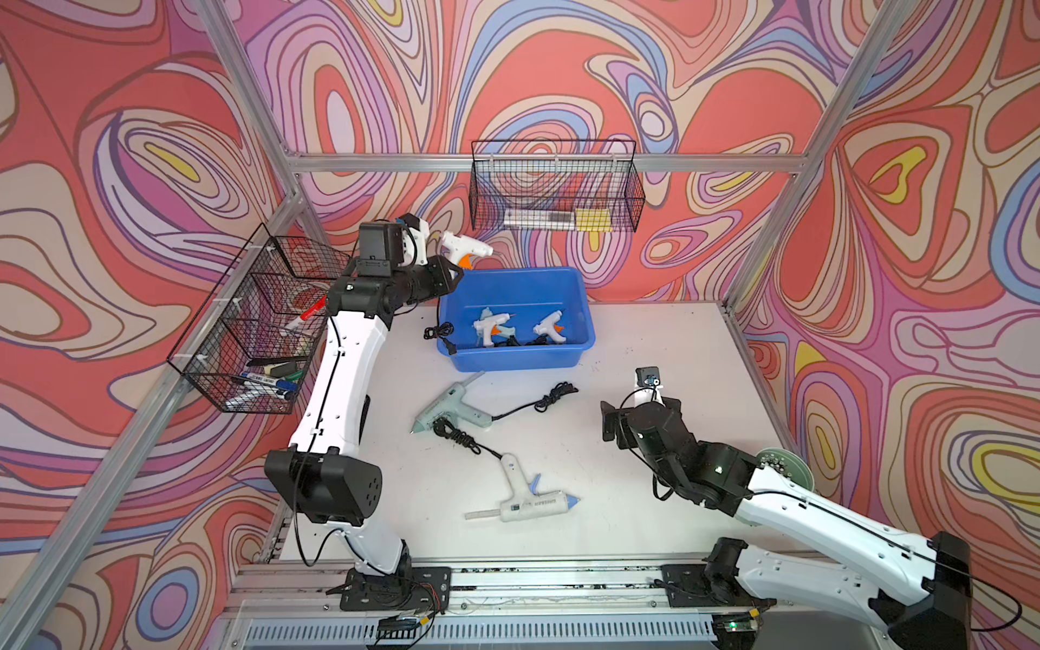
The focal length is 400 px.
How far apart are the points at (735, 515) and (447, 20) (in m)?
0.953
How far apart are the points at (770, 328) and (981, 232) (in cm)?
51.9
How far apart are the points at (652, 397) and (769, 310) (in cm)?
68.3
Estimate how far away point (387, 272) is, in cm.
56.7
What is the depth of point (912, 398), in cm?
68.1
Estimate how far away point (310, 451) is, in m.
0.437
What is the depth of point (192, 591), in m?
0.666
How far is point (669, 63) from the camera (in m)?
0.793
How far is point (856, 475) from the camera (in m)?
0.800
